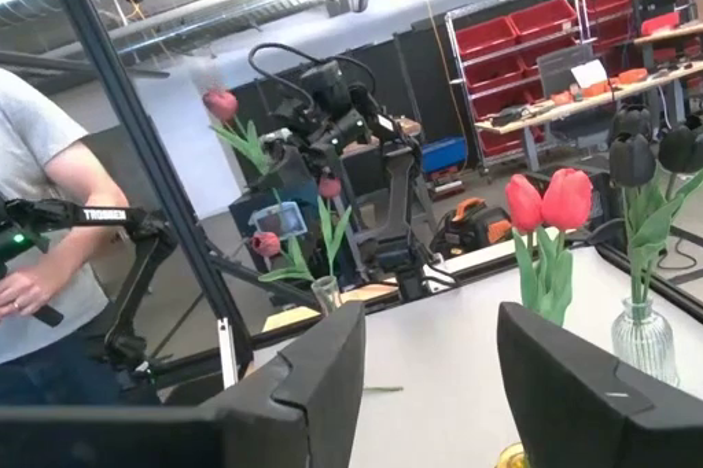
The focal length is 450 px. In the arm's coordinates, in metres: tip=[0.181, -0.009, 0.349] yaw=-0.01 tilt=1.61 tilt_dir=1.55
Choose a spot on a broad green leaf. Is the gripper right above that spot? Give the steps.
Broad green leaf: pixel (522, 257)
Going straight down, the gripper lands: below the picture
Error right in the picture ≈ 0.065 m
Error up in the picture ≈ 0.242 m
Picture right, in the arm's axes = (cos(yaw), sin(yaw)) = (cos(-0.01), sin(-0.01)) = (1.000, -0.010)
Picture up, in the arm's axes = (-sin(yaw), cos(yaw)) = (0.010, 1.000)
Move = error right · picture right + error up · picture up = 0.065 · (1.000, -0.010) + 0.242 · (0.010, 1.000) = (0.067, 0.241) m
Target = tip + move = (0.181, -0.009) + (0.067, 0.241) = (0.248, 0.232) m
Distance to move = √(0.067² + 0.241²) = 0.250 m
Lined up (within 0.02 m)? 0.250 ≥ 0.02, so no
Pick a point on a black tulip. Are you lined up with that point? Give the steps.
Black tulip: pixel (632, 159)
Going straight down, the gripper lands: below the picture
Error right in the picture ≈ 0.172 m
Error up in the picture ≈ 0.263 m
Picture right, in the arm's axes = (cos(yaw), sin(yaw)) = (cos(-0.01), sin(-0.01)) = (1.000, -0.010)
Picture up, in the arm's axes = (-sin(yaw), cos(yaw)) = (0.010, 1.000)
Move = error right · picture right + error up · picture up = 0.172 · (1.000, -0.010) + 0.263 · (0.010, 1.000) = (0.175, 0.261) m
Target = tip + move = (0.181, -0.009) + (0.175, 0.261) = (0.356, 0.252) m
Distance to move = √(0.175² + 0.261²) = 0.314 m
Lined up (within 0.02 m)? 0.314 ≥ 0.02, so no
